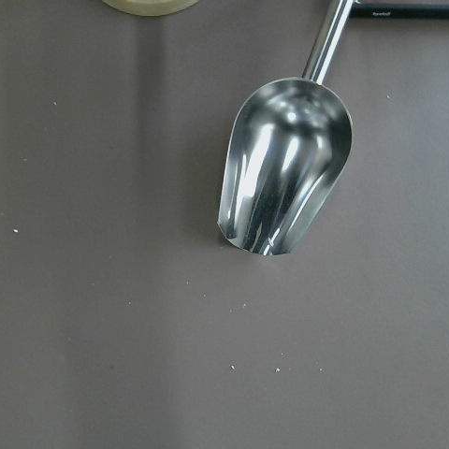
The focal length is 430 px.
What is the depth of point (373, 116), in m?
0.388
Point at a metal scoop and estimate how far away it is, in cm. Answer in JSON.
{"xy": [291, 140], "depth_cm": 36.3}
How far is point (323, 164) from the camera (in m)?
0.357
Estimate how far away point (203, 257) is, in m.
0.382
